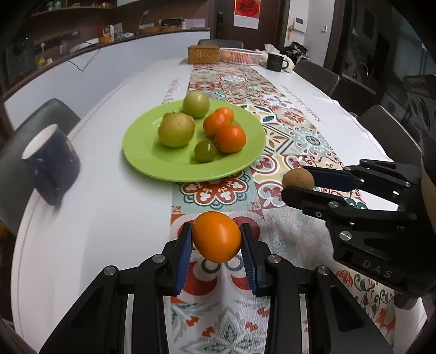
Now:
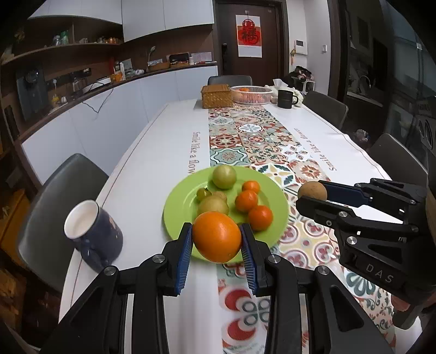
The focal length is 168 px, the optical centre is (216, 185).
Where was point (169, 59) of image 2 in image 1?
[161, 23]
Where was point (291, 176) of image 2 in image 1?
[272, 116]
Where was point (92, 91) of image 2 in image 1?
[79, 50]
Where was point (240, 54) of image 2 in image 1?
[235, 24]
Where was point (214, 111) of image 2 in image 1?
[199, 66]
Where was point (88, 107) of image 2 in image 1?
[73, 65]
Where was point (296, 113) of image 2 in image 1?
[285, 76]
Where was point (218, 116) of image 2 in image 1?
[202, 69]
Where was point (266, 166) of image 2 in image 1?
[245, 106]
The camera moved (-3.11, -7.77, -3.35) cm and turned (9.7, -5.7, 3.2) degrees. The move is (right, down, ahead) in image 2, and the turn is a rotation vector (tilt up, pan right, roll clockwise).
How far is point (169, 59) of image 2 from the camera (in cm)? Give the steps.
Match in image 1: (161, 23)
Lens distortion: too large to triangulate
Depth ~ 154.7 cm
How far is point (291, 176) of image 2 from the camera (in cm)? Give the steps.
Match in image 1: (272, 116)
Lens distortion: too large to triangulate
Depth ~ 36.5 cm
